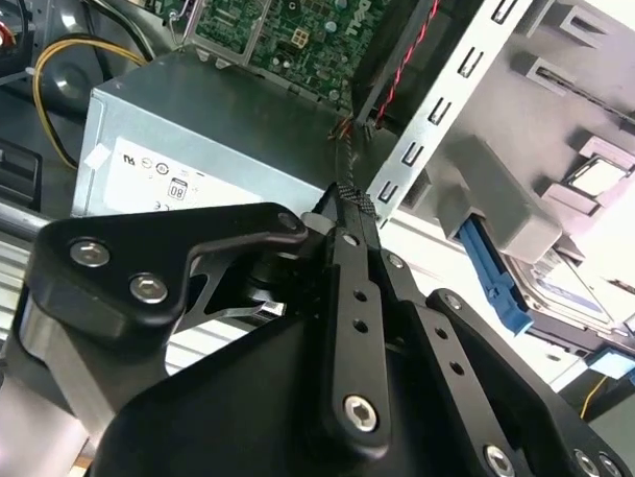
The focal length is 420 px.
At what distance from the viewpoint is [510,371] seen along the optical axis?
0.317 feet

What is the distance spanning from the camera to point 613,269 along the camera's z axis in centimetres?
42.9

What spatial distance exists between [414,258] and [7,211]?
342 mm

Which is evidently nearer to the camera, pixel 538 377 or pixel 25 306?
pixel 25 306

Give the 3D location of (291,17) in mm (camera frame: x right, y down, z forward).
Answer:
(-19, -160, 296)

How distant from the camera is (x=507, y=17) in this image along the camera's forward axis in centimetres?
15.6

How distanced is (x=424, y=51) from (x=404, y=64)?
1.1 centimetres

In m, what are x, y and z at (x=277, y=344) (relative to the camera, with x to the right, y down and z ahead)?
(-0.008, 0.020, 0.080)

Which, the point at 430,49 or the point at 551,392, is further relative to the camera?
the point at 430,49

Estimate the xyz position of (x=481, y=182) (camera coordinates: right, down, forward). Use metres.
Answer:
(0.124, -0.043, 0.312)

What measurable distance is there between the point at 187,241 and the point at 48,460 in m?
0.418

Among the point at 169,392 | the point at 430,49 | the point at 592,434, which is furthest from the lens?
the point at 430,49

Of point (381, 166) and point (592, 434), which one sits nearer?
point (592, 434)

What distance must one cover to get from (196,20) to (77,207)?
153 millimetres

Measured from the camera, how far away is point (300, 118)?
290mm

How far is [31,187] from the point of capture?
0.737 feet

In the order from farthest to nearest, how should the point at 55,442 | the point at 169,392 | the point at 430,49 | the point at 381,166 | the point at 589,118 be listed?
the point at 55,442 > the point at 589,118 > the point at 381,166 > the point at 430,49 > the point at 169,392

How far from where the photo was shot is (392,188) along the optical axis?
0.652 ft

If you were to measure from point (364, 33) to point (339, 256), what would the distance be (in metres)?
0.248

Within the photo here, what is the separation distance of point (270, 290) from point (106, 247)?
0.045m

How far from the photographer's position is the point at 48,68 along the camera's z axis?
330 millimetres

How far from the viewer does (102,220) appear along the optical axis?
0.266 ft

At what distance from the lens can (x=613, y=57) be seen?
1.019ft
